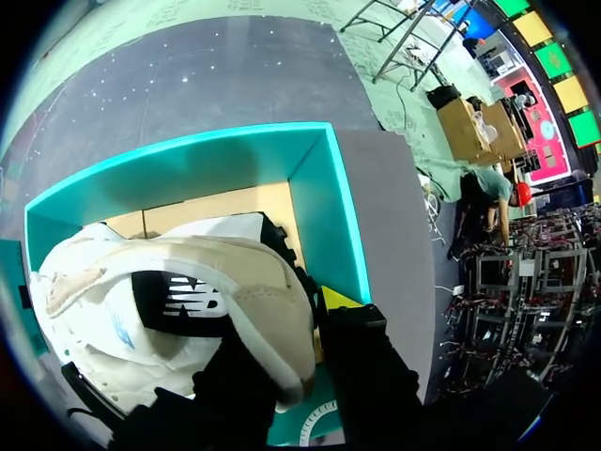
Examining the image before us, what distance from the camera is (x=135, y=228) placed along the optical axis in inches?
7.79

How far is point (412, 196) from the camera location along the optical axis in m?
0.35

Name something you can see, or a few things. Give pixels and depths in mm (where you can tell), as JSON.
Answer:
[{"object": "shoebox", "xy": [319, 197], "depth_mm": 179}, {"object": "shoe", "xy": [189, 301]}]

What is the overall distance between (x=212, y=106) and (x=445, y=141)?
83.59 inches

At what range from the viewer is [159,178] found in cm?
14.1

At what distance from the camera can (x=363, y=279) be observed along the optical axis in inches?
5.43

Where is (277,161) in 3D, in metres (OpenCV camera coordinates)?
(-0.027, -0.054, 0.188)

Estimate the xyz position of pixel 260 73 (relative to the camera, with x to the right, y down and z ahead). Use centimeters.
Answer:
(-31.1, -100.0, 111.3)

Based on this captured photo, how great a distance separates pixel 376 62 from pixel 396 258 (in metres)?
2.05

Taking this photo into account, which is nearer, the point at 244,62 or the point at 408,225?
the point at 408,225

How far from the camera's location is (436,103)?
159.1 cm

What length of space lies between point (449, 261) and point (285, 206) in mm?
1815

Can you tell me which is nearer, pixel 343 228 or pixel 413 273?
pixel 343 228

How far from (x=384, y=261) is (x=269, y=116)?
109.4 centimetres

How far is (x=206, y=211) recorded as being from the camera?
9.16 inches

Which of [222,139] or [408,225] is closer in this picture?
[222,139]

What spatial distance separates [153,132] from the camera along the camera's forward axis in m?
0.87

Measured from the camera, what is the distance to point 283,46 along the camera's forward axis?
1.20 meters
